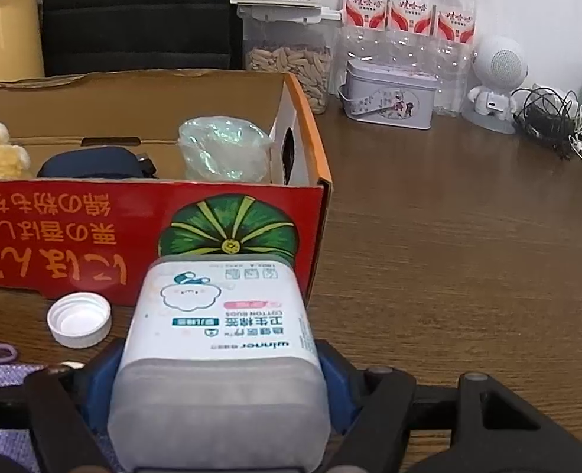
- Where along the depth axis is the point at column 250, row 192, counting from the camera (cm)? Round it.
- ~17 centimeters
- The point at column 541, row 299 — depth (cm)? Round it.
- ~24 centimeters
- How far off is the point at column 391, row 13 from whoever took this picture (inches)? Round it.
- ~20 inches
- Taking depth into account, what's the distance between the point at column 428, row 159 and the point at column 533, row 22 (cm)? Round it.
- ~36 centimeters
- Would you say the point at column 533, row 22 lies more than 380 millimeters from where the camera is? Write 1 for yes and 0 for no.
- 1
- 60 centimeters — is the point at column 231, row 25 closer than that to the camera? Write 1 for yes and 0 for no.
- 1
